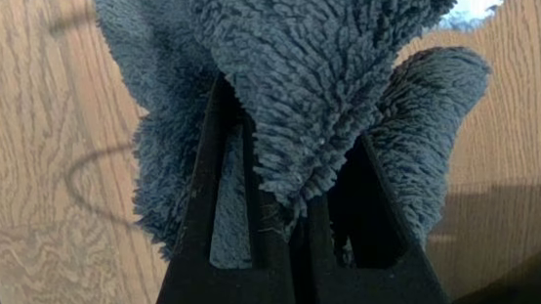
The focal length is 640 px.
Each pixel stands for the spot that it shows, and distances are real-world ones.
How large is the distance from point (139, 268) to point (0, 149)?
164 millimetres

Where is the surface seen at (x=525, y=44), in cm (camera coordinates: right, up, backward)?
(19.4, 8.3, -49.8)

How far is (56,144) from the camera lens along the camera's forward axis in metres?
0.52

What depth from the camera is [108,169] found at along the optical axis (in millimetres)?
532

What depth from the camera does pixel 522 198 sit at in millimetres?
564

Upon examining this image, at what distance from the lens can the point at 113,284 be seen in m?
0.59

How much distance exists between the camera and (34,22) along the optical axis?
46.9cm

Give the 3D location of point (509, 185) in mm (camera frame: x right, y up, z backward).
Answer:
(199, -27, -557)

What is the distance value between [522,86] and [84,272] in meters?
0.41

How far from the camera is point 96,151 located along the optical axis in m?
0.52

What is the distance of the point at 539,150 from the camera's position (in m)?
0.54

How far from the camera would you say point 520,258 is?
0.59 meters

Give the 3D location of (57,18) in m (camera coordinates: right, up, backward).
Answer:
(-0.163, 0.101, -0.469)

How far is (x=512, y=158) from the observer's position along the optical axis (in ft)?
1.79
